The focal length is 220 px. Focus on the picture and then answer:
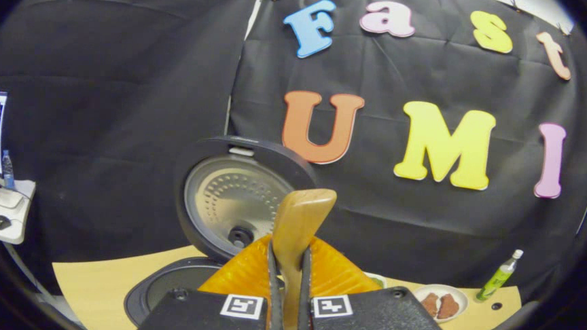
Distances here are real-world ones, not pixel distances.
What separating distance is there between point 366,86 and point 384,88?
0.065 meters

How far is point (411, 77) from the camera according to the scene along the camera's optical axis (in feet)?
2.054

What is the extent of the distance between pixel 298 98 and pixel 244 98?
0.245 metres

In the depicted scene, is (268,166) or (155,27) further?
(155,27)

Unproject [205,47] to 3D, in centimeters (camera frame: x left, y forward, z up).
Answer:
(36.7, 74.1, 56.4)

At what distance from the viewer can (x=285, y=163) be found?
0.242 meters

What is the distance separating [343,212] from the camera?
2.412ft

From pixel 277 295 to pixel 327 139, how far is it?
72.0cm

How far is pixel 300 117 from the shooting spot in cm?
80.2

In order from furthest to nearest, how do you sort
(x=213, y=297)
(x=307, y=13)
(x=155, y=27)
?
(x=307, y=13)
(x=155, y=27)
(x=213, y=297)

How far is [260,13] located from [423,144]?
1015 mm

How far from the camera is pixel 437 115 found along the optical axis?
598mm

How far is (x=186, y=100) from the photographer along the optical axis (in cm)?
76.2

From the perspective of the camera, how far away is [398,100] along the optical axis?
0.655 meters

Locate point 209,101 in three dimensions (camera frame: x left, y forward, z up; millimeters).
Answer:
(352, 833, 301)

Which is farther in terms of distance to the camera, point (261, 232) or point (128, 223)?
point (128, 223)

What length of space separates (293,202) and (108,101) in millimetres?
832

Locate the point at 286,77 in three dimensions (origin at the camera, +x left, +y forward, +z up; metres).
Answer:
(0.025, 0.824, 0.403)

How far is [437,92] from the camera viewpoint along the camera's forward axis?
0.589m

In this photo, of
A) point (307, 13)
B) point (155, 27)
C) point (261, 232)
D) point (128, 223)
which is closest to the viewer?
point (261, 232)

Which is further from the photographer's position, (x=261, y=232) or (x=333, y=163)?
(x=333, y=163)

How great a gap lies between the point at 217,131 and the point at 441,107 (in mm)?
890

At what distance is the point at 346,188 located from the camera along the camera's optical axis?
0.735m
